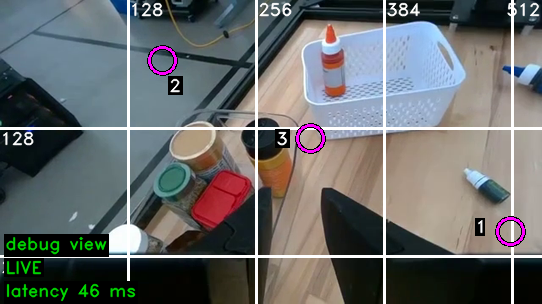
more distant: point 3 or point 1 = point 3
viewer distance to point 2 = 241 cm
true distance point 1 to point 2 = 262 cm
